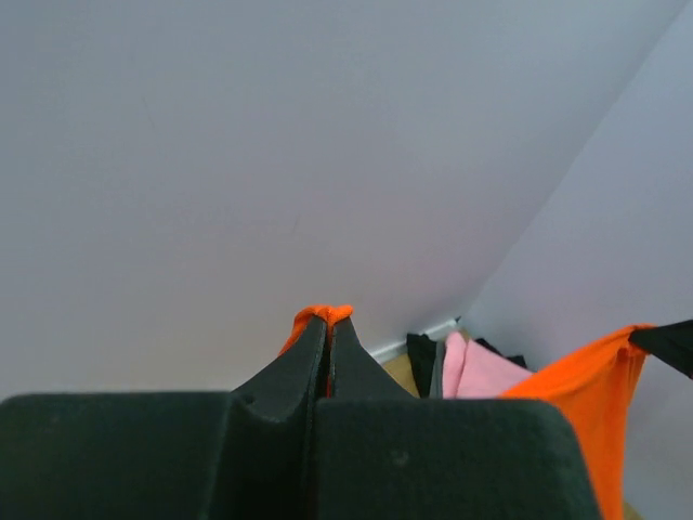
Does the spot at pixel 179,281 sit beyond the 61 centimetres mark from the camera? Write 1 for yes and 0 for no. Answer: 0
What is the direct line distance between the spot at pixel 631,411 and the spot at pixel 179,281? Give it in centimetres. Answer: Approximately 77 centimetres
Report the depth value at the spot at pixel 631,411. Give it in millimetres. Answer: Approximately 734 millimetres
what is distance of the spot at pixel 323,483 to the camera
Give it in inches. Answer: Approximately 1 inch
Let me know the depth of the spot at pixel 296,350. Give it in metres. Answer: Approximately 0.10 metres
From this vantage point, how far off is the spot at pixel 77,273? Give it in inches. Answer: Approximately 13 inches
